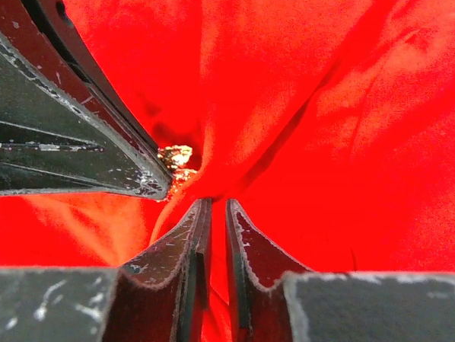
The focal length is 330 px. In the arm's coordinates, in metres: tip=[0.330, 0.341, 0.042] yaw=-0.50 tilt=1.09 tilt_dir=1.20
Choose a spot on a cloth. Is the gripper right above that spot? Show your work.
Cloth: at (351, 98)
Where the gripper would land: (221, 208)
Gap right in the image ~ 0.062 m
Gap up in the image ~ 0.049 m
Image right, in the arm's axes = (cos(yaw), sin(yaw)) = (cos(-0.50), sin(-0.50)) = (0.878, -0.479)
Image up, in the arm's axes = (-sin(yaw), cos(yaw)) = (0.479, 0.878)
Move = gap right * image right + gap up * image up = 0.062 * (0.878, -0.479) + 0.049 * (0.479, 0.878) = (0.078, 0.013) m
New position = tip + move = (0.330, 0.341) + (0.078, 0.013) = (0.408, 0.354) m
Length of the move = sqrt(0.078**2 + 0.013**2) = 0.079 m
Lined up (within 0.02 m)? 0.079 >= 0.02, so no
